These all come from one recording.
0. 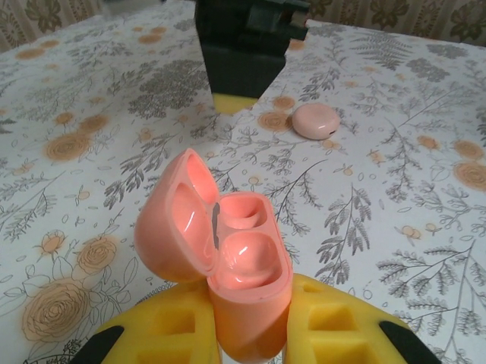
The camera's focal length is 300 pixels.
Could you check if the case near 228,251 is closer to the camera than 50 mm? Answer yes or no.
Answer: no
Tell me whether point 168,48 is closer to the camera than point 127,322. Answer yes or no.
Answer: no
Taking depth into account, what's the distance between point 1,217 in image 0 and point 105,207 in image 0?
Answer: 83 mm
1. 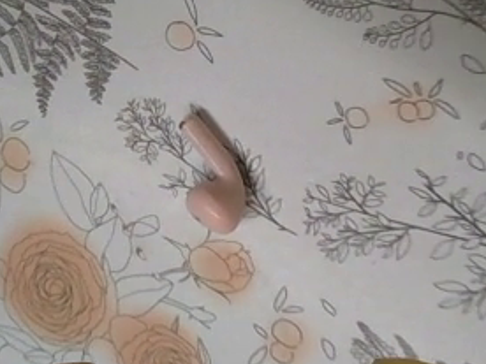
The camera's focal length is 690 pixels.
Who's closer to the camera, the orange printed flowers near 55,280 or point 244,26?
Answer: point 244,26
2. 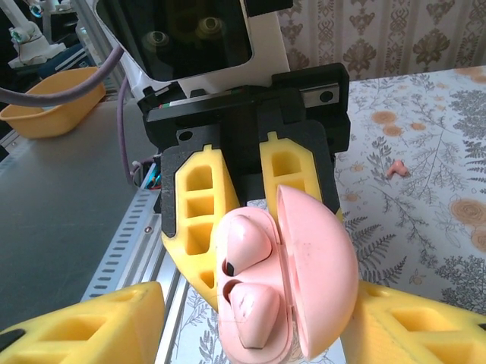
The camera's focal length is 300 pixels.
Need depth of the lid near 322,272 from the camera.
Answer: 70 mm
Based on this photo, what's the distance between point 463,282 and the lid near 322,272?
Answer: 296 mm
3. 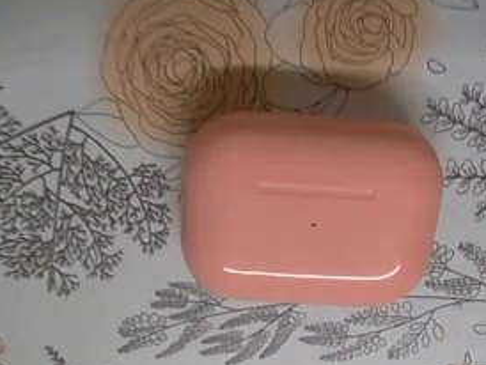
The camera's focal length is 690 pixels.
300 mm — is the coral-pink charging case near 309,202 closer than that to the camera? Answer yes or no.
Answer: yes
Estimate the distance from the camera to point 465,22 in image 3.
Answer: 165 mm
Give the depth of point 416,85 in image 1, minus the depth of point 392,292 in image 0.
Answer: -30 mm
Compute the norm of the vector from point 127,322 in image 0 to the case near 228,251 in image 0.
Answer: 29 mm
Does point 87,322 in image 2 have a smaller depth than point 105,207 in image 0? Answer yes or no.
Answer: yes
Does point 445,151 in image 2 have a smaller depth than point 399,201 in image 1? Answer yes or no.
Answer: no
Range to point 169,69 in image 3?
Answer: 168 mm
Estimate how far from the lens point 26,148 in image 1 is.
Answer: 209 mm
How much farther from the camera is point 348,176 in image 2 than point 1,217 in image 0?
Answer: 176 mm
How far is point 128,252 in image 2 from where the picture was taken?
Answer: 390 mm
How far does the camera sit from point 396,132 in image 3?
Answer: 156 mm
